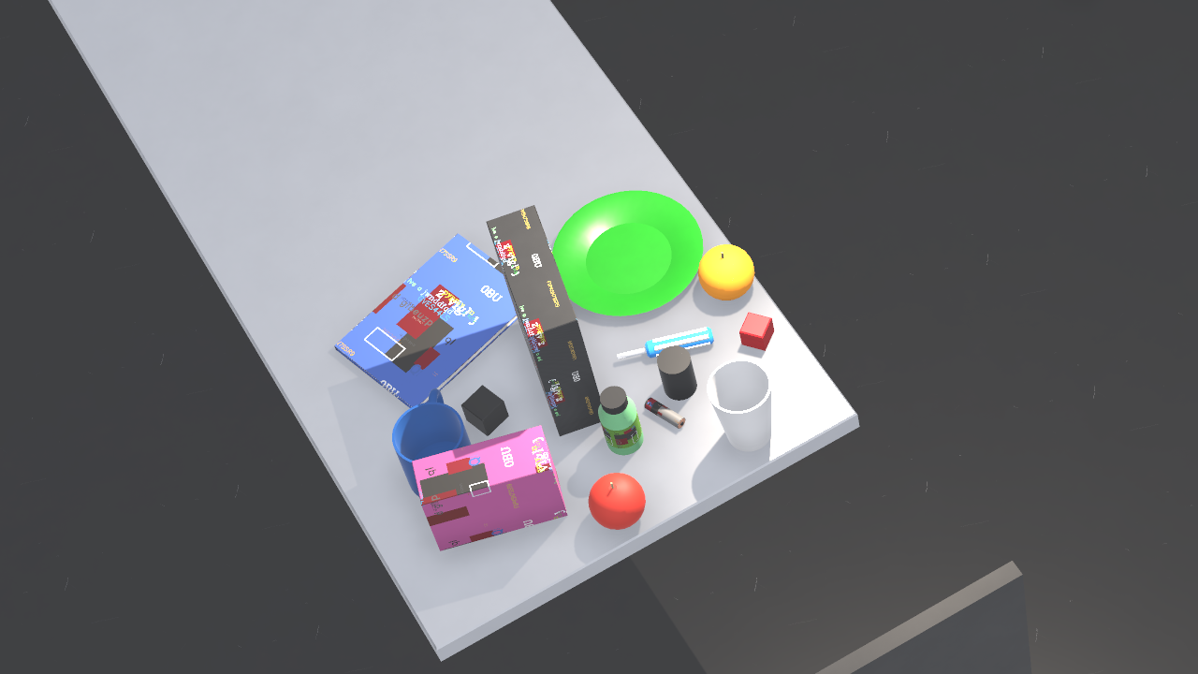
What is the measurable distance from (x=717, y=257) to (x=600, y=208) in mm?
195

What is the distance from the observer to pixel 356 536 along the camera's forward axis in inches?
176.95

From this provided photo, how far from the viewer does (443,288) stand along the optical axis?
359.5cm

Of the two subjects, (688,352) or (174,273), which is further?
(174,273)

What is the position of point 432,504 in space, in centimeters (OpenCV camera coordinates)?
(-18.3, 18.4, 332.3)

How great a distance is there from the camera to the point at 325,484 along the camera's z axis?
4.55m

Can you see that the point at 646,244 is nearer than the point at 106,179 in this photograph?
Yes

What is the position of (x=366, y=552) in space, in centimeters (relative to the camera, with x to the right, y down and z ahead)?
(-34.5, 32.0, 447.6)

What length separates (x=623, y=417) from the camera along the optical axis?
3.38 metres

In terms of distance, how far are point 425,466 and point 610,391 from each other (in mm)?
224

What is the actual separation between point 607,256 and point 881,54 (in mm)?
1374

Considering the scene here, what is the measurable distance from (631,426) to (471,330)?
268 millimetres

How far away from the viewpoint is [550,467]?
10.892 ft

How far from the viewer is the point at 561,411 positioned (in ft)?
11.23

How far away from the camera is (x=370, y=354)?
3559 millimetres

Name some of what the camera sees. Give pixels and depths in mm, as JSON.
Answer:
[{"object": "battery", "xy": [664, 413], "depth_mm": 3442}, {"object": "block", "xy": [485, 410], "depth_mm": 3458}]

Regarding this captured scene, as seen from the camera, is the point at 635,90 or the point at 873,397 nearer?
the point at 873,397

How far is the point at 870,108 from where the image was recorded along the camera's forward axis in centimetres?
478.5
